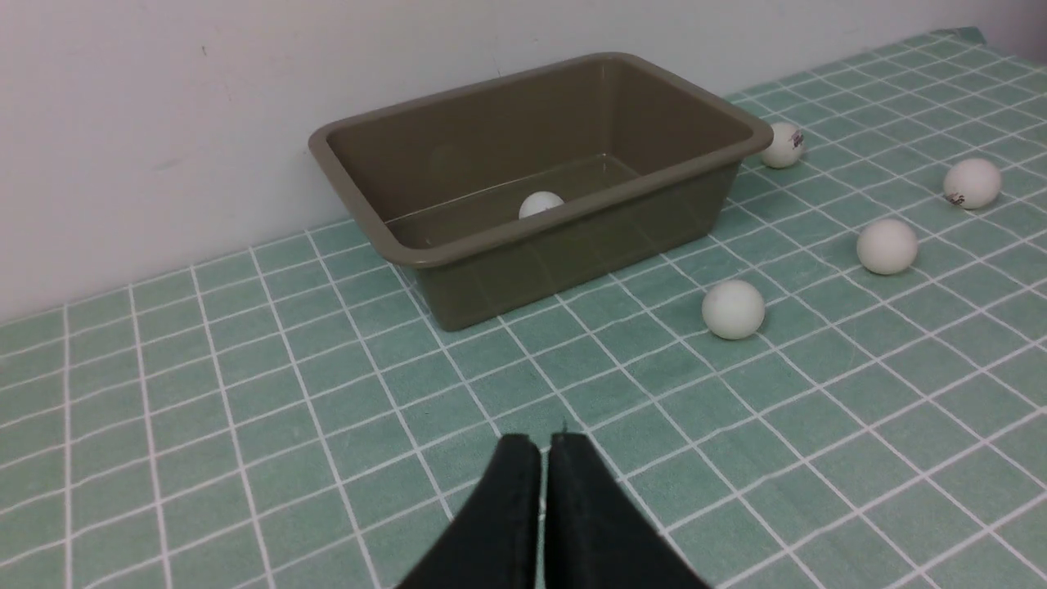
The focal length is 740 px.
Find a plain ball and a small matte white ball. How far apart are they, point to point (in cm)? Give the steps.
Plain ball: pixel (888, 244), depth: about 52.8 cm
Small matte white ball: pixel (732, 303), depth: about 48.5 cm
Difference across the image: about 13.0 cm
Depth difference = 52.8 - 48.5 = 4.3 cm
Total distance = sqrt(difference across the image^2 + depth difference^2) = sqrt(13.0^2 + 4.3^2) = 13.7 cm
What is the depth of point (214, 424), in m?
0.48
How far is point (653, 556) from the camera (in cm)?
8.0
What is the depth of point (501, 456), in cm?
10.5
